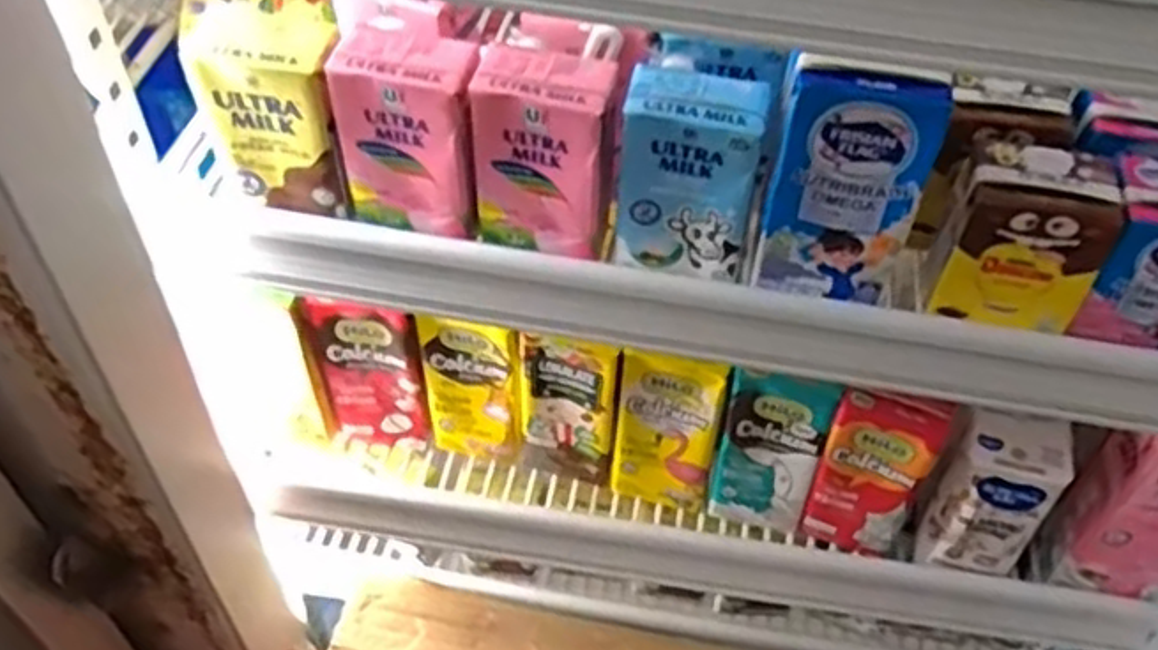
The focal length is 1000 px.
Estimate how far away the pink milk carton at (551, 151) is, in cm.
38.7
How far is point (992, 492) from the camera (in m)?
0.475
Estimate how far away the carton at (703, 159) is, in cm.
38.4
